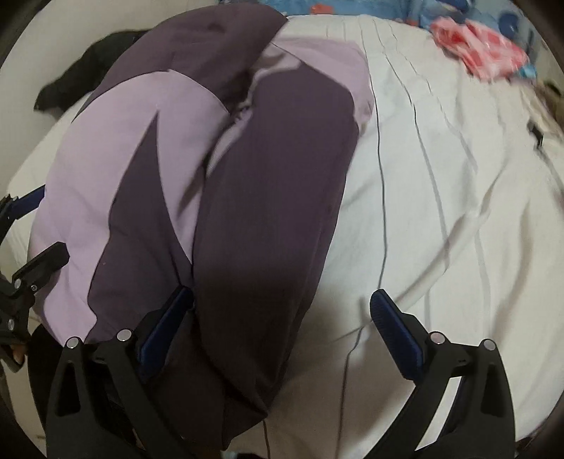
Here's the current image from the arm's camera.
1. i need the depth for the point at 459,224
15.3cm.
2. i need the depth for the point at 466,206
15.5cm.
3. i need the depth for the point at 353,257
16.7cm.
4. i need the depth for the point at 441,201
17.2cm.
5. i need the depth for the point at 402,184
19.1cm.
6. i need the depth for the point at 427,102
24.4cm.
